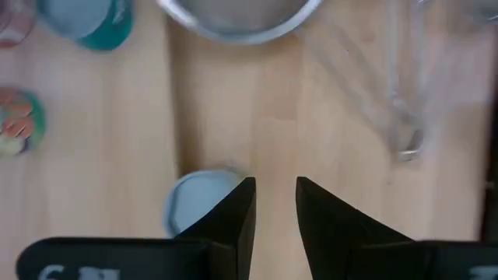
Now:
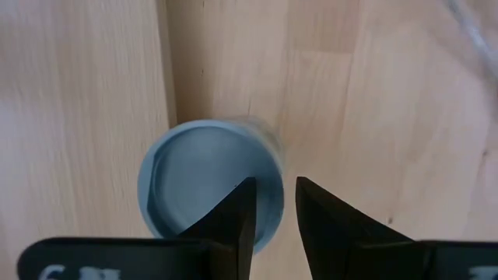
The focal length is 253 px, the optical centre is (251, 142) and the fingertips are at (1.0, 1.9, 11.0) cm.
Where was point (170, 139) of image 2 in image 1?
[180, 186]
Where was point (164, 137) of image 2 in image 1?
[177, 185]
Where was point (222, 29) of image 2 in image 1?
[211, 105]
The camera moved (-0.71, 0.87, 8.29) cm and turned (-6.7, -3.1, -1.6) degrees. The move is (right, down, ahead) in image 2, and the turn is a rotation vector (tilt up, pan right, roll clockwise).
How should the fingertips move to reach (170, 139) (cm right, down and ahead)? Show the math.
Match in image 1: (180, 186)
Lens distortion: small
Without the rotation = (180, 186) rotated by (6.7, 3.1, 1.6) degrees = (195, 154)
Shift in x = 195 − 170 = 25 px
Pixels from centre = 195 − 251 = -56 px
Depth = (focal length × move right − pixels from centre × move ahead) ÷ shift = (253 × (-0.71) − (-56) × 8.29) ÷ 25 = (-179.63 − (-464.24)) ÷ 25 = 284.61 ÷ 25 = 11.4 cm
Right of the camera = (x − centre x) × depth ÷ focal length = (170 − 251) × 11.4 ÷ 253 = -3.6 cm
Down from the camera = (y − centre y) × depth ÷ focal length = (139 − 142) × 11.4 ÷ 253 = -0.1 cm
From the fingertips = (right, down, depth) − fingertips = (-3.6, -0.1, 11.4) − (1.0, 1.9, 11.0) = (-4.6, -2.0, 0.4) cm
Would closing now pinch that exact spot? maybe
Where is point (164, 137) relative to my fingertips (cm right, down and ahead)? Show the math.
Match in image 1: (177, 185)
Lens distortion: small
Without the rotation = (177, 185) rotated by (6.7, 3.1, 1.6) degrees = (192, 153)
Shift in x = 192 − 164 = 28 px
Pixels from centre = 192 − 251 = -59 px
Depth = (focal length × move right − pixels from centre × move ahead) ÷ shift = (253 × (-0.71) − (-59) × 8.29) ÷ 28 = (-179.63 − (-489.11)) ÷ 28 = 309.48 ÷ 28 = 11.1 cm
Right of the camera = (x − centre x) × depth ÷ focal length = (164 − 251) × 11.1 ÷ 253 = -3.8 cm
Down from the camera = (y − centre y) × depth ÷ focal length = (137 − 142) × 11.1 ÷ 253 = -0.2 cm
From the fingertips = (right, down, depth) − fingertips = (-3.8, -0.2, 11.1) − (1.0, 1.9, 11.0) = (-4.8, -2.1, 0.1) cm
Would closing now pinch that exact spot? no
